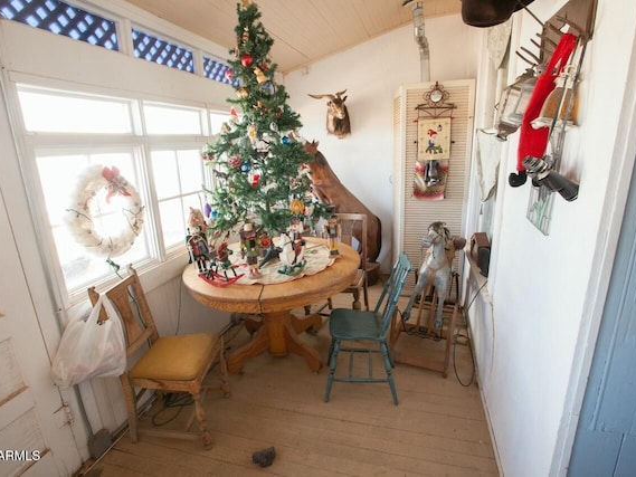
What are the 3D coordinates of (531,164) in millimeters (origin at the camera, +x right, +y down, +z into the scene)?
(649, -224, 1027)

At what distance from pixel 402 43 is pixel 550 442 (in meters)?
3.66

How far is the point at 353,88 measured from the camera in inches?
151

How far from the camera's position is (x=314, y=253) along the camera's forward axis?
2627 mm

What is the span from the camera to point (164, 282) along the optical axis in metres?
2.38

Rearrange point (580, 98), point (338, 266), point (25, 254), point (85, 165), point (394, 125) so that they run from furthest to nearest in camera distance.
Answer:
point (394, 125) > point (338, 266) > point (85, 165) > point (25, 254) > point (580, 98)

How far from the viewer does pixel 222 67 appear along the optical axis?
3.06 meters

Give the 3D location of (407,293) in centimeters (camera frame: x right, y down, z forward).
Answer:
(95, 58, 361)

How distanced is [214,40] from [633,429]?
3.36 m

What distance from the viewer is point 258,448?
1857 mm

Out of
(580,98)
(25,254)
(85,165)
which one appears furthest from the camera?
(85,165)

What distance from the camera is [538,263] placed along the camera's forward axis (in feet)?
4.27

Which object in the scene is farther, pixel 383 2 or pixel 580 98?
pixel 383 2

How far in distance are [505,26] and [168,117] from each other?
2.34 meters

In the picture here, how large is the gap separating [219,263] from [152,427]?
1059mm

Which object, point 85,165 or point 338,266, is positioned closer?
point 85,165

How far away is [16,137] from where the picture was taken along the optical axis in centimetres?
146

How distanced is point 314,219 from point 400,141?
1287 mm

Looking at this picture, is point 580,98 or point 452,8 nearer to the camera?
point 580,98

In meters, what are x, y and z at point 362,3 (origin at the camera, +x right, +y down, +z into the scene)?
(0.36, -1.91, 2.76)

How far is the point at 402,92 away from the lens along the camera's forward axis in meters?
3.16

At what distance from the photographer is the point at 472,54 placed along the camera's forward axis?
11.0 ft

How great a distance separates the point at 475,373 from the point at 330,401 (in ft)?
3.31
